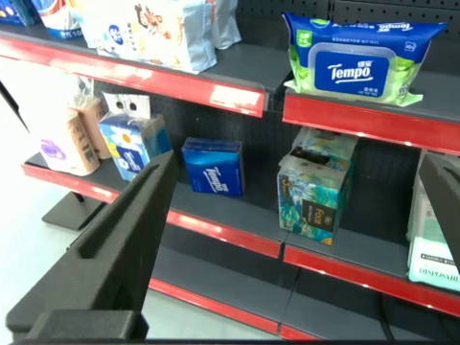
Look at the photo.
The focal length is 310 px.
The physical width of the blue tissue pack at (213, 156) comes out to 14.8 cm.
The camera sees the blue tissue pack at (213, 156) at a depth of 77.4 cm.
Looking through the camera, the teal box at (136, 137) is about 77.8 cm away.
